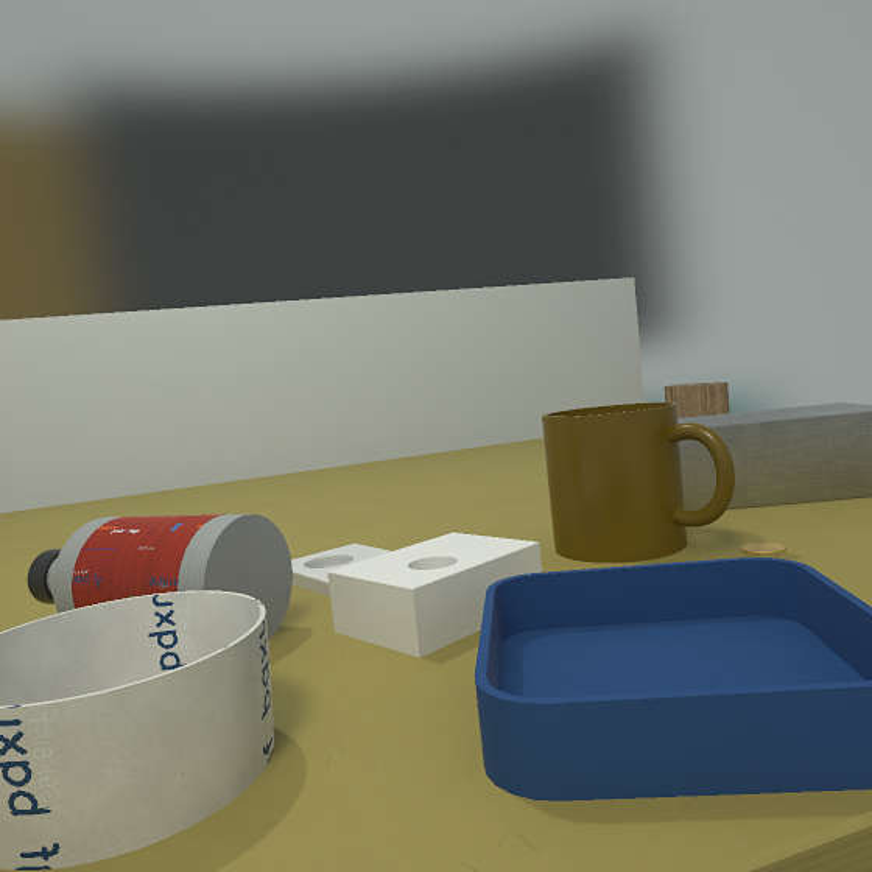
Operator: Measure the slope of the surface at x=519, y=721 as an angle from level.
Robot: 90°
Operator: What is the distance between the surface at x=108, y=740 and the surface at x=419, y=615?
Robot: 15 centimetres
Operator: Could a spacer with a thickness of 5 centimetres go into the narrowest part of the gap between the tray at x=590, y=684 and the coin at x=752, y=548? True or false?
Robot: true
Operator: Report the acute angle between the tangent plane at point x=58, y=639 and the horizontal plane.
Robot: 87°
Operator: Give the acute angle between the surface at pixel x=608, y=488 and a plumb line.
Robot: 0°
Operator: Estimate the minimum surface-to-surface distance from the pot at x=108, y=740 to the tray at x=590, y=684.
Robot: 7 centimetres
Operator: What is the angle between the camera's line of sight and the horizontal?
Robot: 4°
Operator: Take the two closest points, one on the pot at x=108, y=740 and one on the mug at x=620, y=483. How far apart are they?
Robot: 23 centimetres
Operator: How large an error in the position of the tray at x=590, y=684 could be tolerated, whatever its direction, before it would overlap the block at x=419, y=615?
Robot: 2 centimetres
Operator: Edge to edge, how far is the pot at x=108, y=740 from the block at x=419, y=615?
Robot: 7 centimetres
